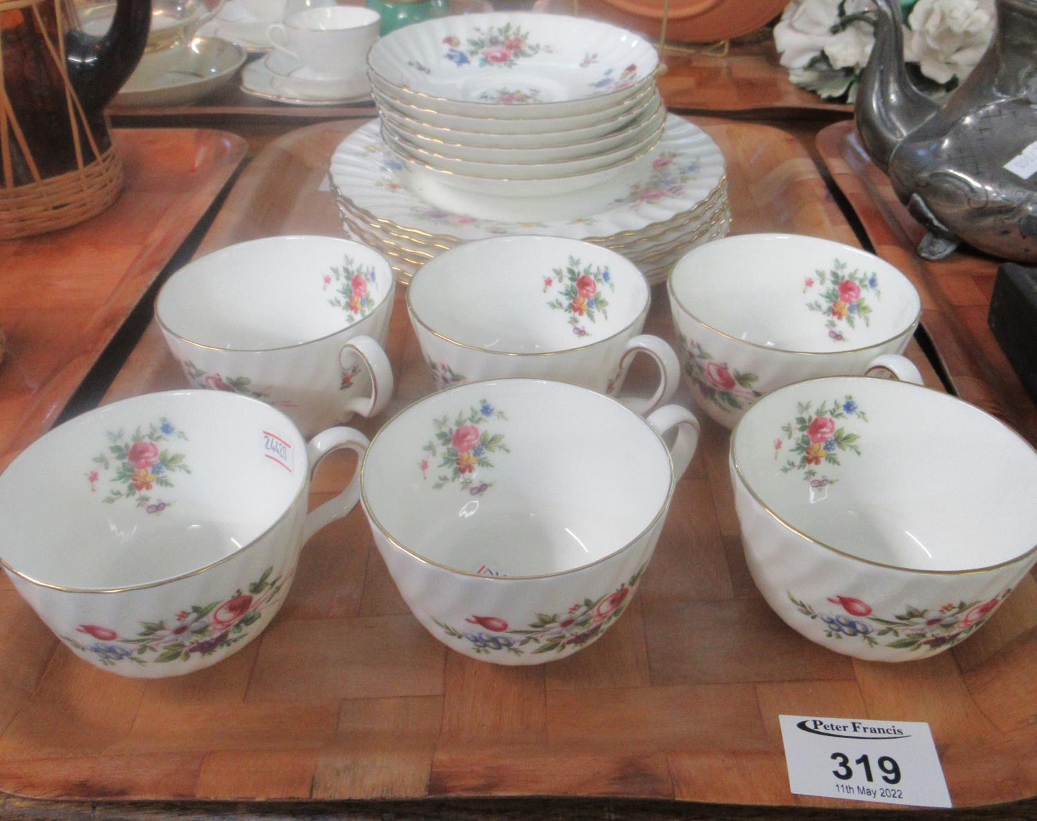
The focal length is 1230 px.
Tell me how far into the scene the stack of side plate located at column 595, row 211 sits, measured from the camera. 0.566 m
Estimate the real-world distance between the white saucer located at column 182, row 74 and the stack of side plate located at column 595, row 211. 0.332 m
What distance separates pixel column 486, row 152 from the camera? 0.543 m
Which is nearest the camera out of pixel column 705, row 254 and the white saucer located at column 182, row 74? pixel column 705, row 254
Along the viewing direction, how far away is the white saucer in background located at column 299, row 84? 0.754 m
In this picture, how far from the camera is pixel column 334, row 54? 0.743 m
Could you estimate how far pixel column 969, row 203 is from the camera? 0.569 m
